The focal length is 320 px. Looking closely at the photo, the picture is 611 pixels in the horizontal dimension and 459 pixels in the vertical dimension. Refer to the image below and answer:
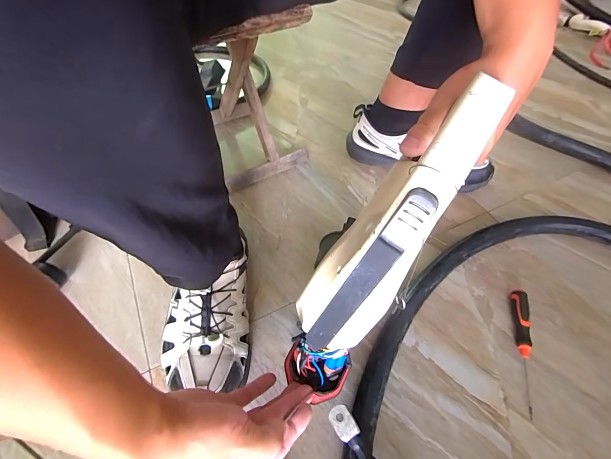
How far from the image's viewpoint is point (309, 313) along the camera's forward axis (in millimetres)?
282

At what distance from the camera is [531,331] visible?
1.424ft

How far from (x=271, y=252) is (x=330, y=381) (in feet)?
0.779

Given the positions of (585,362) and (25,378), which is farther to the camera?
(585,362)

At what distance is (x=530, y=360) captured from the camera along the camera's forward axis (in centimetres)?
41.9

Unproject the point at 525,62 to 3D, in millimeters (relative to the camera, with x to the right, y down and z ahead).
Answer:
(176, -134, 253)

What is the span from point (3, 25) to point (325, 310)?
23.9 centimetres

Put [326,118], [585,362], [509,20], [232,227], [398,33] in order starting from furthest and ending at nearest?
[398,33]
[326,118]
[585,362]
[232,227]
[509,20]

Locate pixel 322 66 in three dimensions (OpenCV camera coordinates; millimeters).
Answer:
(47, -467, 913)

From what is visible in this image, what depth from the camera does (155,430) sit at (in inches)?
9.19

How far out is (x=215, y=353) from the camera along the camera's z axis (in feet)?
1.240

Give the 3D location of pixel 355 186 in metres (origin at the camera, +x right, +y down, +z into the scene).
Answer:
(0.097, -0.085, 0.624)

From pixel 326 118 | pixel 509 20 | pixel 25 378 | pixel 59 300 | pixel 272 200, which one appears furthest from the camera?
pixel 326 118

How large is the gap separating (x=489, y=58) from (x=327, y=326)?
261mm

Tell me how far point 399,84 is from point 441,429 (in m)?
0.503

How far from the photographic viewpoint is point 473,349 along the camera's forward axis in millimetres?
435

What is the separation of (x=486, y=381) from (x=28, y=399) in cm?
46.2

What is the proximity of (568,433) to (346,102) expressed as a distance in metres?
0.730

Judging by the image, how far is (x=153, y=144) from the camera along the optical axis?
0.602 feet

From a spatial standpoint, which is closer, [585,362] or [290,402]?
[290,402]

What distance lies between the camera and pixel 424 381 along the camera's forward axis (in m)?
0.410

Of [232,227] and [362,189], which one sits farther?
[362,189]

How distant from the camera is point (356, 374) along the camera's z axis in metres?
0.411
